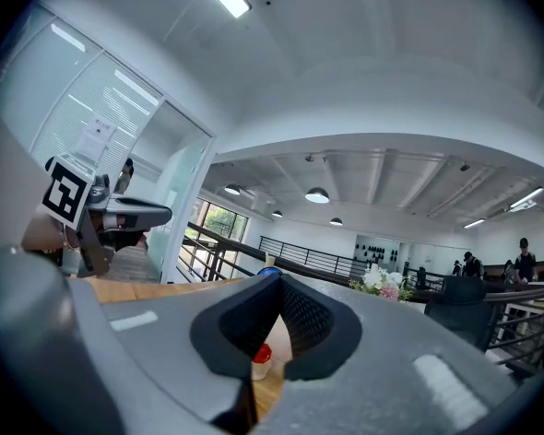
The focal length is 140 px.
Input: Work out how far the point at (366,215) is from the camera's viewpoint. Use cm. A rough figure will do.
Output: 549
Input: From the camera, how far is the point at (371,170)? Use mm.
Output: 3335
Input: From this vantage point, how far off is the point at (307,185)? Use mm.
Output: 5379
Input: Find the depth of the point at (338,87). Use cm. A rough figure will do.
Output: 112
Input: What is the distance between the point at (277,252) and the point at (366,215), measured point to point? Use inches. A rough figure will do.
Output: 190
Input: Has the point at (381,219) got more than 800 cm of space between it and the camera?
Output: no
